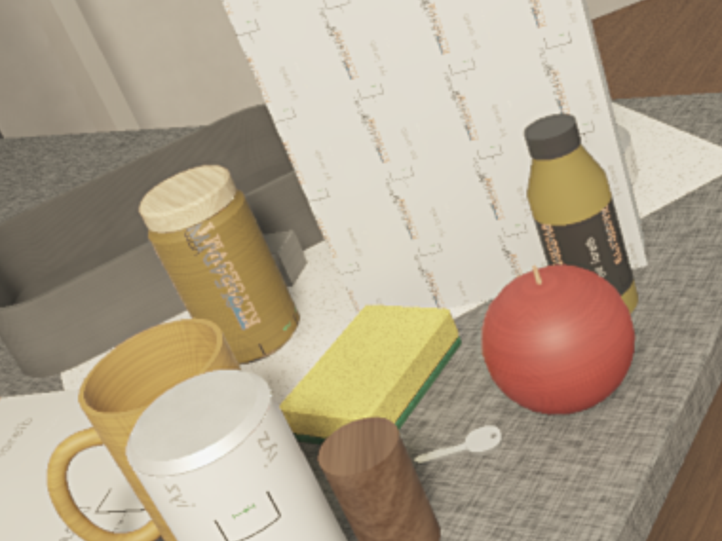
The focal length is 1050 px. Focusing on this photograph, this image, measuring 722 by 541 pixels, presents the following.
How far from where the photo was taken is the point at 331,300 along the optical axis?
74.7cm

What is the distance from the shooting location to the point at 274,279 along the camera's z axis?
70.1cm

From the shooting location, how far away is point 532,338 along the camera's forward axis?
1.693 ft

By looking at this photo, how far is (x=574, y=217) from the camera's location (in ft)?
1.880

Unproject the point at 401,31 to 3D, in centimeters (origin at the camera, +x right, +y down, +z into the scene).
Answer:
(2.3, -13.4, 58.7)

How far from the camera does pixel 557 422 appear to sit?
553 mm

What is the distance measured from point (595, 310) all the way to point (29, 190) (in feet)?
2.740

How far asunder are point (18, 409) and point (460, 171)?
375 millimetres

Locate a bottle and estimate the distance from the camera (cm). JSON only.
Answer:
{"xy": [574, 205], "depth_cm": 57.0}

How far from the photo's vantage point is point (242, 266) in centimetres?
67.8

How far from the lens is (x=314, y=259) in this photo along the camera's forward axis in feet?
2.660

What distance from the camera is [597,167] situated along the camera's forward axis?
22.69 inches

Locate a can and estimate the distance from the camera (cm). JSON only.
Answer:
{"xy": [246, 509], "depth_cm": 44.2}

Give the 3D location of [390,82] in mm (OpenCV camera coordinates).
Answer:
(17, -108, 605)
